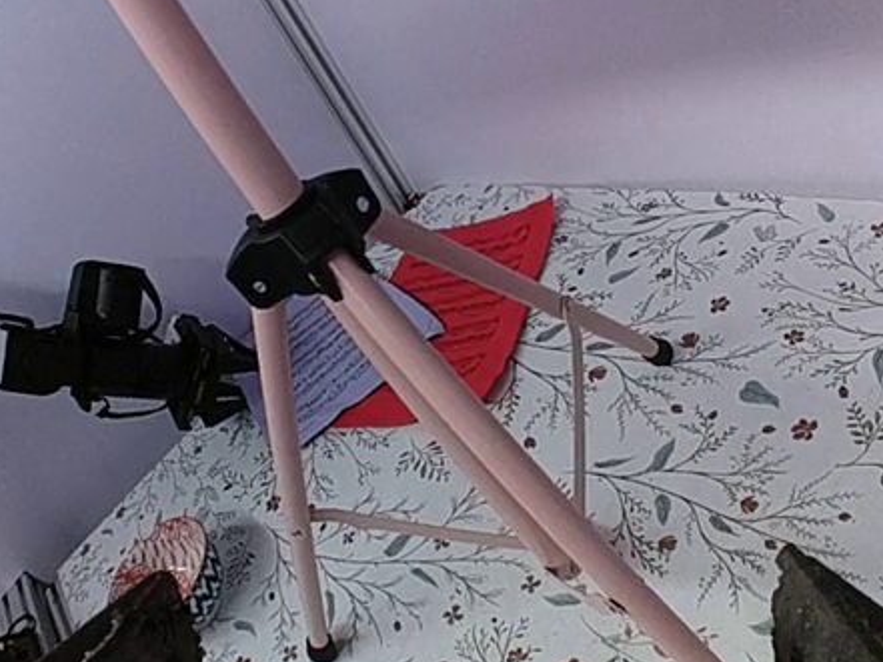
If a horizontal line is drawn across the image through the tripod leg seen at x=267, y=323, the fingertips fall below it.
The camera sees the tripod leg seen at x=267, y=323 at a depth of 24.9 centimeters.
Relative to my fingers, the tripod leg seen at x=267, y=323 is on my left.
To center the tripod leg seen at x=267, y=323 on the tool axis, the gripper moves 7.8 centimeters left and 3.8 centimeters down.
